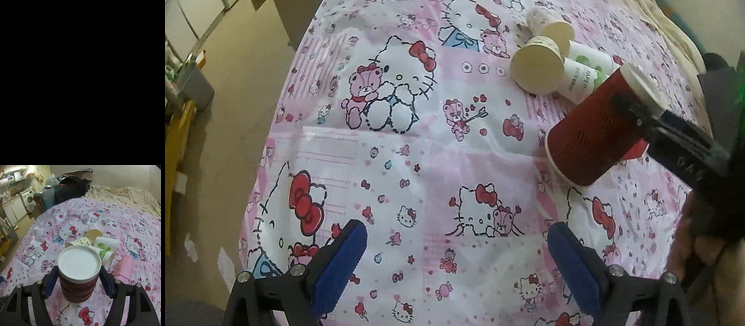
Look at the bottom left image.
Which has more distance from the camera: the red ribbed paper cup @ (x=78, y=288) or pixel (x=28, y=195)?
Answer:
Pixel (x=28, y=195).
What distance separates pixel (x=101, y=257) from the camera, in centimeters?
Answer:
19.9 cm.
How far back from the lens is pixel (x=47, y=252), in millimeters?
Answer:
290 mm.
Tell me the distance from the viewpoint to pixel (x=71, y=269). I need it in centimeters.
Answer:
8.8 cm.
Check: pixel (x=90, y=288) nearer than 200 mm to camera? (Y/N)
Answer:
Y.
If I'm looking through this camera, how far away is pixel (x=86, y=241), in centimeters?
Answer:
25.6 cm.
